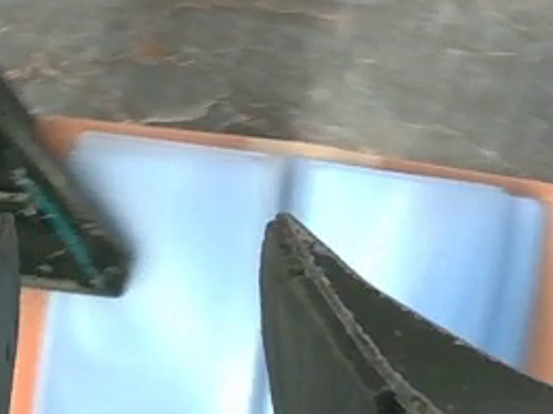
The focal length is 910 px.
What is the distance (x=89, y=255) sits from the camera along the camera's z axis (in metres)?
0.23

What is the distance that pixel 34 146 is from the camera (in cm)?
21.5

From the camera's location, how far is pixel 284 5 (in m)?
0.29

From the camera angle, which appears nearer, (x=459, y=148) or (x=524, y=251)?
(x=524, y=251)

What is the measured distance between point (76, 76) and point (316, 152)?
0.11 meters

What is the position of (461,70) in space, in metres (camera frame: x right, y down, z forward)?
(0.053, -0.040, 0.272)

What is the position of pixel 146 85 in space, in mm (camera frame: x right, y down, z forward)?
(-45, -42, 308)

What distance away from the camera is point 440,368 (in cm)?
8.9

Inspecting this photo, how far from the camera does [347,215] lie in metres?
0.24

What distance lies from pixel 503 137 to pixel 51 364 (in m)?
0.14

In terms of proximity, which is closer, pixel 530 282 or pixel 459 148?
pixel 530 282

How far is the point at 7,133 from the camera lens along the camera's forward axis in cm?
21.1

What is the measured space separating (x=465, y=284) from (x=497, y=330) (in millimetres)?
14

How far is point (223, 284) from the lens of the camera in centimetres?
24.7

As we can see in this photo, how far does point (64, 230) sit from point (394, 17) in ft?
0.40

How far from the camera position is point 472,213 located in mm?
236

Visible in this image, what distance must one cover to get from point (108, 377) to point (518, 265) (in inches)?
4.26

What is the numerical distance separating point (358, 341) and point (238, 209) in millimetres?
151

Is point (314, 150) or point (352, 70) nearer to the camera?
point (314, 150)

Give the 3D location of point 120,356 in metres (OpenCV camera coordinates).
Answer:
(-0.041, 0.039, 0.239)

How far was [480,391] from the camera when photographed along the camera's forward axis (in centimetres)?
8.2
